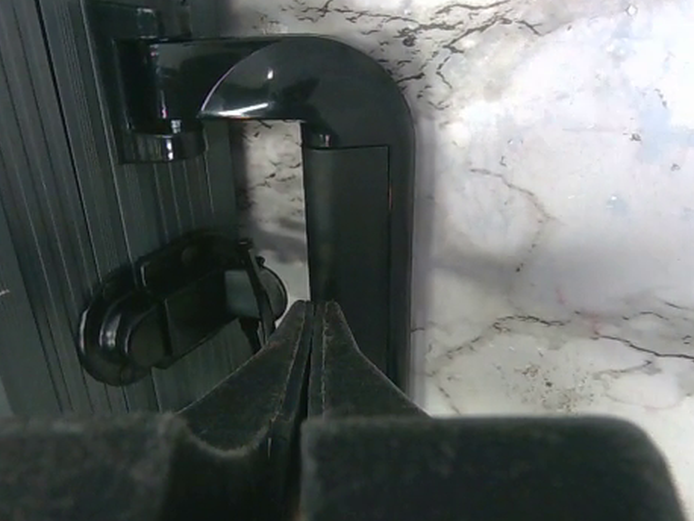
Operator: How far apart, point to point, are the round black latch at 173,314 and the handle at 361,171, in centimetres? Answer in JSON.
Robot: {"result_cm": 6.1}
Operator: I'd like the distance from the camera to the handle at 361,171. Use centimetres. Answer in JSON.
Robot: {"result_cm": 14.1}
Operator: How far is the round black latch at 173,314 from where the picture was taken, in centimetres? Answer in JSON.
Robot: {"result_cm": 15.3}
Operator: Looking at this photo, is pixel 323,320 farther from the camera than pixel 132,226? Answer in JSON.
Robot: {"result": false}
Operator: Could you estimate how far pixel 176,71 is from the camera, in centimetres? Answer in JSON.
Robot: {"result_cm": 12.9}
